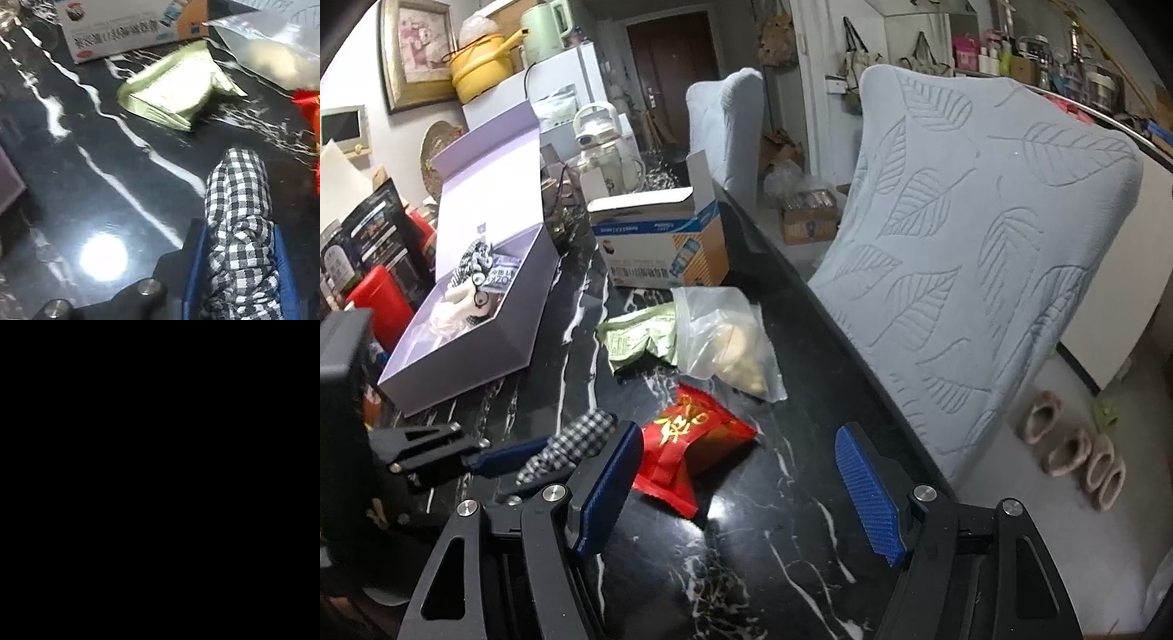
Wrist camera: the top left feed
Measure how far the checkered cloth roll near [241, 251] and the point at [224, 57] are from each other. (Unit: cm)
About 16.3 cm, straight-line.
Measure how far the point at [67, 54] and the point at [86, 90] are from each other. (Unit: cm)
About 6.8 cm, straight-line.
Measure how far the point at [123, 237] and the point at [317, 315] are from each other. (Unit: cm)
About 10.1 cm, straight-line.
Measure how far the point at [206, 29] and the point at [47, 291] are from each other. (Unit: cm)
About 21.7 cm, straight-line.
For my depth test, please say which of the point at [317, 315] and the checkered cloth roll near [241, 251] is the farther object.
The checkered cloth roll near [241, 251] lies farther out.
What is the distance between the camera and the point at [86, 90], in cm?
The point at [86, 90] sits about 22.4 cm away.
